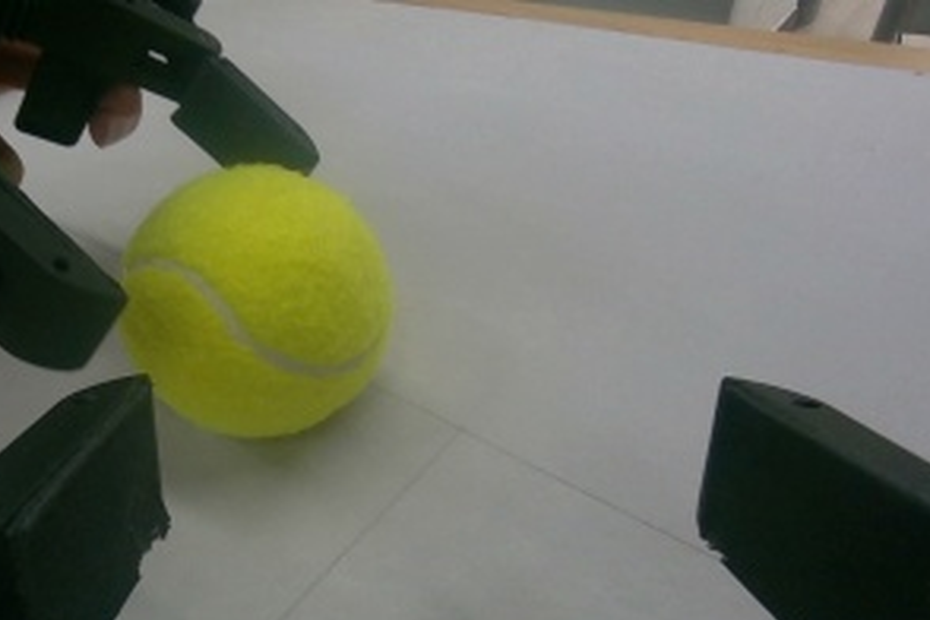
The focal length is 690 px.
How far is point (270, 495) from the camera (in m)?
0.170
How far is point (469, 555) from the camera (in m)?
0.153
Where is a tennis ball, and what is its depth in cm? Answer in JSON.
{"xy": [257, 276], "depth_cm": 14.2}
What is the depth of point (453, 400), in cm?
18.9
